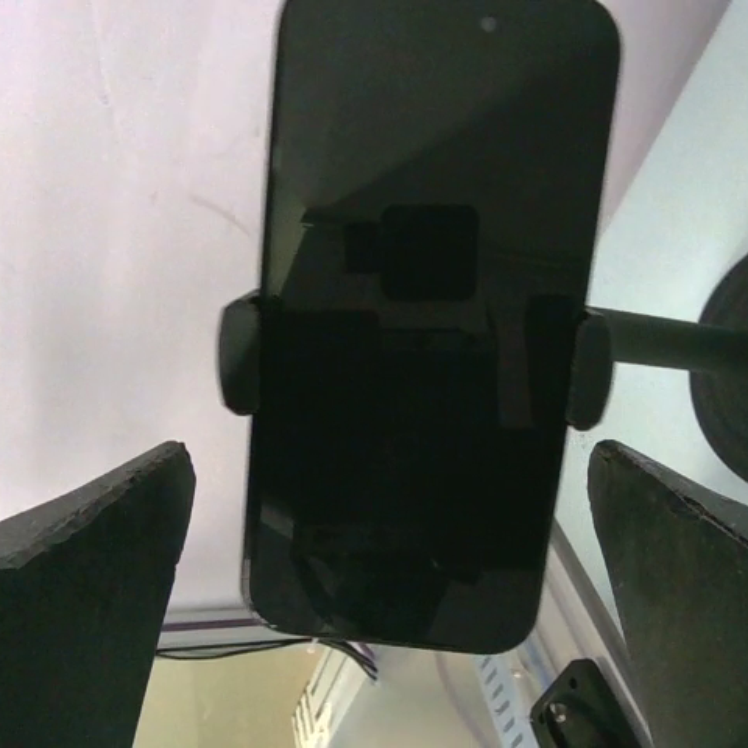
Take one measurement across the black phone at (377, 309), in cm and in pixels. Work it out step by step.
True span ≈ 6.9 cm
Opposite edges: (254, 295), (573, 332)
Span in pixels = √((573 - 254)² + (332 - 295)²) = 321 px
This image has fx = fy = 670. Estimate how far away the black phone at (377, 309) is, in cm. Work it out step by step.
Distance from the camera = focal length · true span / span in pixels = 670 · 6.9 / 321 = 14.4 cm
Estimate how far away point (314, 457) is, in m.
0.151
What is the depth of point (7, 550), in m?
0.087
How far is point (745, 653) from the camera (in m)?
0.082
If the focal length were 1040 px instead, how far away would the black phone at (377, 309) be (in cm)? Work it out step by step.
Distance from the camera = focal length · true span / span in pixels = 1040 · 6.9 / 321 = 22.4 cm
